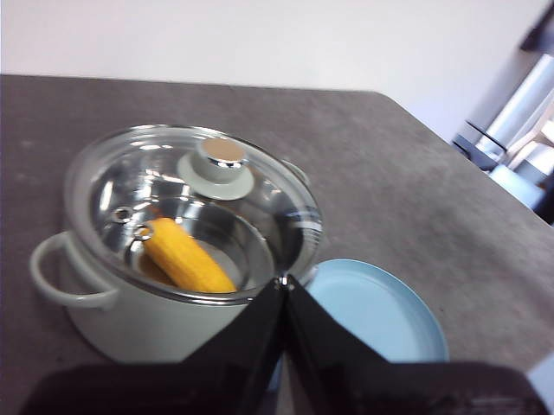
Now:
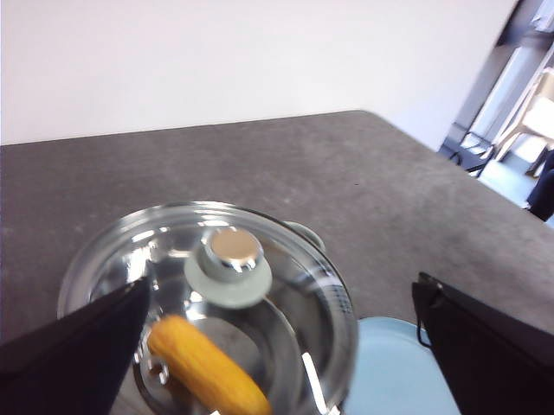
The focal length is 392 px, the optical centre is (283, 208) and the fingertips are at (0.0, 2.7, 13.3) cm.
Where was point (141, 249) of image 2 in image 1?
[146, 161]
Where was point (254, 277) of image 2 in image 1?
[237, 180]
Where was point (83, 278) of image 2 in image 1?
[92, 167]
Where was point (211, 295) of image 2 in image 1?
[198, 187]
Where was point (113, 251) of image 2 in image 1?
[121, 153]
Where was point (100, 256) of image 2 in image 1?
[108, 155]
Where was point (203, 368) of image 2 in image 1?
[185, 258]
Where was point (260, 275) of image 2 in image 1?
[243, 180]
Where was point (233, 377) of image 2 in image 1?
[209, 268]
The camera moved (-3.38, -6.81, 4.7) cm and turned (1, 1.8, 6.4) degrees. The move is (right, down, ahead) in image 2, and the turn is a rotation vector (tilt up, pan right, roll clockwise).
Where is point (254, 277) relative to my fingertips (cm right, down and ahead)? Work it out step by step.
Match in image 1: (237, 180)
Lens distortion: small
Corrected for the turn = (237, 180) rotated by (-1, -1.8, -6.4) degrees = (222, 193)
Disparity in y = 193 - 277 = -84 px
Pixels from centre = 193 - 208 = -15 px
Depth = (focal length · move down - pixels from centre · move ahead) / disparity = (392 · (-6.81) - (-15) · 4.7) / (-84) = (-2669.52 - (-70.5)) / (-84) = -2599.02 / (-84) = 30.9 cm
Right of the camera = (x - centre x) · depth / focal length = (254 - 283) · 30.9 / 392 = -2.3 cm
Down from the camera = (y - centre y) · depth / focal length = (277 - 208) · 30.9 / 392 = 5.4 cm
From the fingertips = (right, down, depth) - fingertips = (-2.3, 5.4, 30.9) - (0.0, 2.7, 13.3) = (-2.3, 2.7, 17.6) cm
If I closed now, would that point be between the fingertips? no
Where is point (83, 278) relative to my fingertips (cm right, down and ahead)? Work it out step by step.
Match in image 1: (92, 167)
Lens distortion: small
Corrected for the turn = (92, 167) rotated by (-1, -1.8, -6.4) degrees = (74, 196)
Disparity in y = 196 - 278 = -82 px
Pixels from centre = 196 - 208 = -12 px
Depth = (focal length · move down - pixels from centre · move ahead) / disparity = (392 · (-6.81) - (-12) · 4.7) / (-82) = (-2669.52 - (-56.4)) / (-82) = -2613.12 / (-82) = 31.9 cm
Right of the camera = (x - centre x) · depth / focal length = (83 - 283) · 31.9 / 392 = -16.3 cm
Down from the camera = (y - centre y) · depth / focal length = (278 - 208) · 31.9 / 392 = 5.7 cm
From the fingertips = (right, down, depth) - fingertips = (-16.3, 5.7, 31.9) - (0.0, 2.7, 13.3) = (-16.3, 3.0, 18.6) cm
If I closed now, would that point be between the fingertips? no
